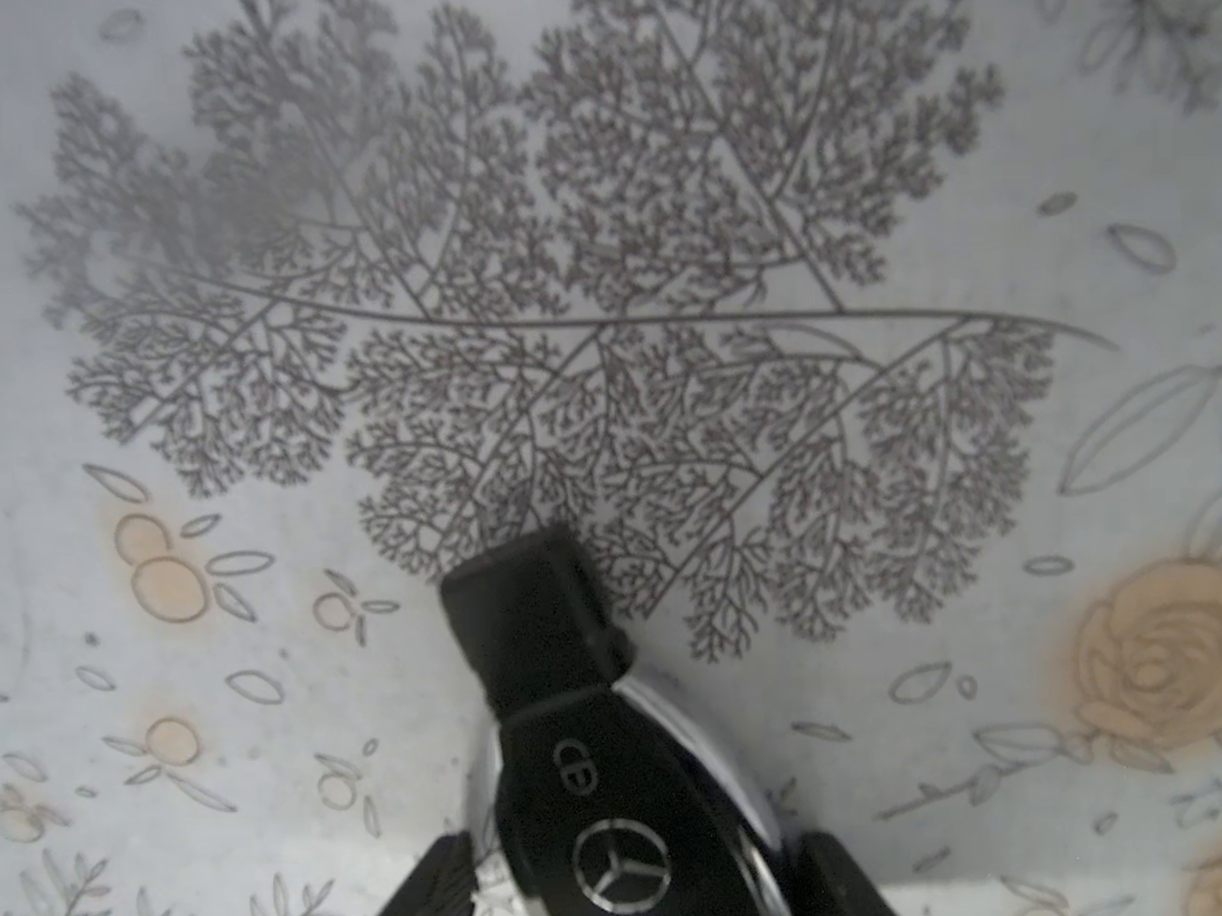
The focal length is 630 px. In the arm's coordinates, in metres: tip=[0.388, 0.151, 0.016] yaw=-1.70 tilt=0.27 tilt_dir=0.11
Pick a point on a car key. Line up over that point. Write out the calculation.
Car key: pixel (622, 824)
Where the gripper would land: (635, 870)
Offset right in the picture ≈ -0.002 m
Offset up in the picture ≈ 0.013 m
Picture right, in the arm's axes = (cos(yaw), sin(yaw)) = (cos(-1.70), sin(-1.70)) = (-0.129, -0.992)
Picture up, in the arm's axes = (-sin(yaw), cos(yaw)) = (0.992, -0.129)
Move = offset right × picture right + offset up × picture up = -0.002 × (-0.129, -0.992) + 0.013 × (0.992, -0.129) = (0.013, 0.000) m
Target = tip + move = (0.388, 0.151) + (0.013, 0.000) = (0.401, 0.151) m
Length of the move = √(0.013² + 0.000²) = 0.013 m
Lined up before moving (within 0.02 m)? 0.013 < 0.02, so yes
